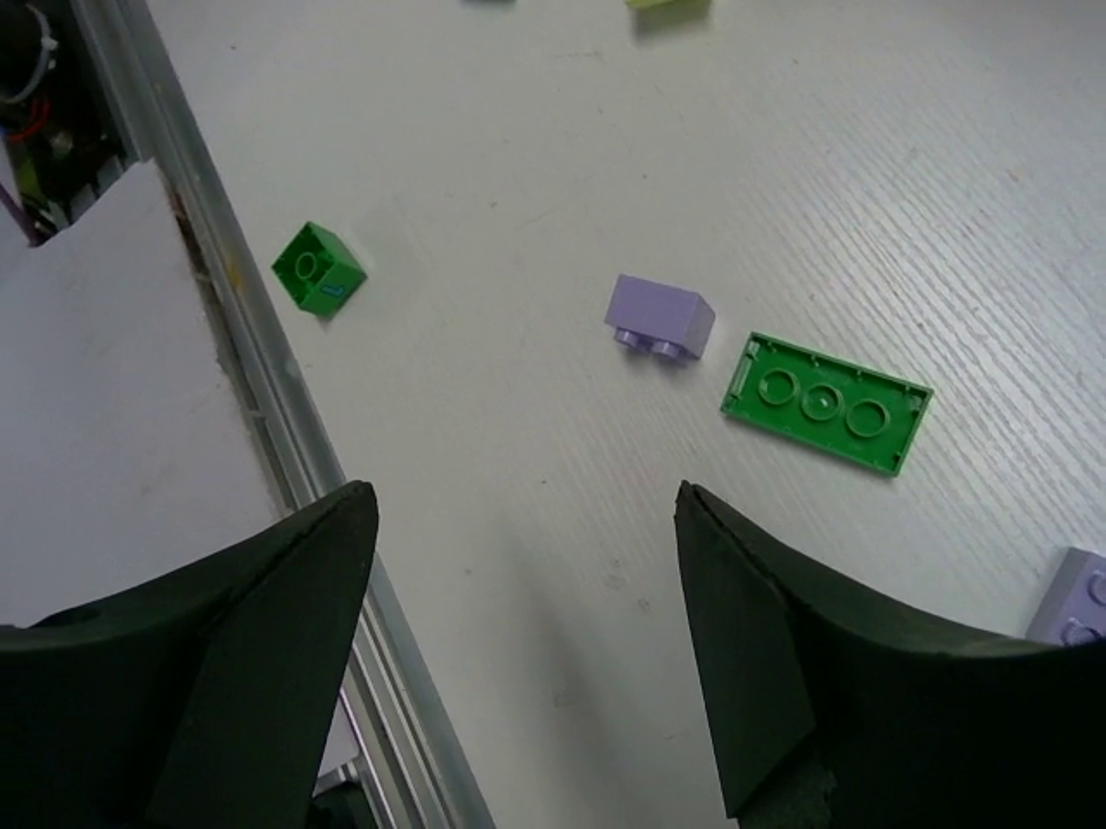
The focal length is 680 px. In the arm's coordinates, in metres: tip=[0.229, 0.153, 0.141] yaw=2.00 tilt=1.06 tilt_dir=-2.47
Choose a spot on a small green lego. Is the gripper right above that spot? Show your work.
Small green lego: at (320, 275)
Going straight down, the gripper lands at: (666, 505)
Gap right in the picture ≈ -0.164 m
Gap up in the picture ≈ 0.110 m
Picture right, in the arm's axes = (cos(yaw), sin(yaw)) = (cos(2.00), sin(2.00)) = (-0.416, 0.909)
Picture up, in the arm's axes = (-sin(yaw), cos(yaw)) = (-0.909, -0.416)
Move = gap right × picture right + gap up × picture up = -0.164 × (-0.416, 0.909) + 0.110 × (-0.909, -0.416) = (-0.032, -0.195) m
New position = tip + move = (0.229, 0.153) + (-0.032, -0.195) = (0.197, -0.042) m
Distance to move = √((-0.032)² + (-0.195)²) = 0.198 m
Lined up (within 0.02 m)? 0.198 ≥ 0.02, so no
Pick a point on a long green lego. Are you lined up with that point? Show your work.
Long green lego: at (858, 413)
Going straight down, the gripper lands at: (666, 505)
Gap right in the picture ≈ 0.071 m
Gap up in the picture ≈ 0.032 m
Picture right, in the arm's axes = (cos(yaw), sin(yaw)) = (cos(2.00), sin(2.00)) = (-0.416, 0.909)
Picture up, in the arm's axes = (-sin(yaw), cos(yaw)) = (-0.909, -0.416)
Move = gap right × picture right + gap up × picture up = 0.071 × (-0.416, 0.909) + 0.032 × (-0.909, -0.416) = (-0.059, 0.051) m
New position = tip + move = (0.229, 0.153) + (-0.059, 0.051) = (0.170, 0.204) m
Distance to move = √((-0.059)² + 0.051²) = 0.078 m
Lined up (within 0.02 m)? 0.078 ≥ 0.02, so no
